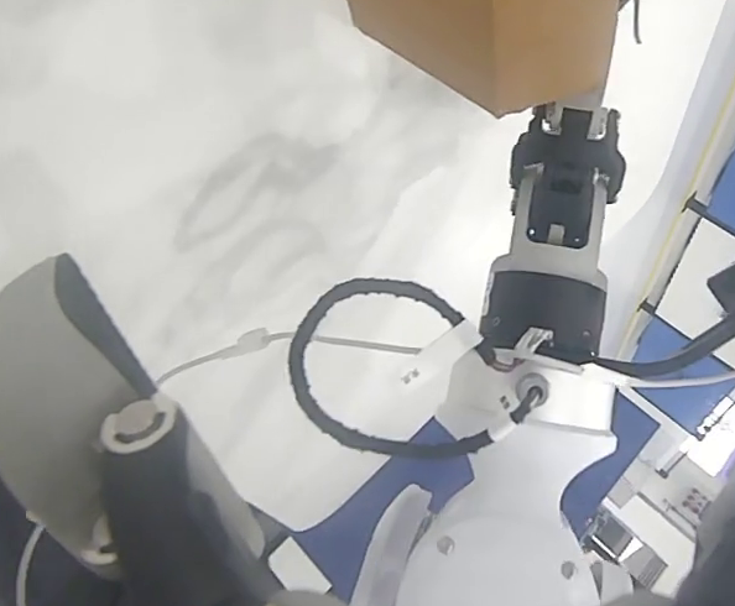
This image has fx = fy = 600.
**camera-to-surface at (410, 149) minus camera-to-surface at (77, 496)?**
9.3 inches.

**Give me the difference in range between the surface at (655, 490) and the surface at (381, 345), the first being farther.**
218.5 inches.

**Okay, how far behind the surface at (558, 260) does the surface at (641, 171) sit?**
15.6 inches.

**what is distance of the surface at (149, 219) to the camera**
9.5 inches.

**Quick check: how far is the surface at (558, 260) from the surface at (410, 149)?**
4.7 inches.

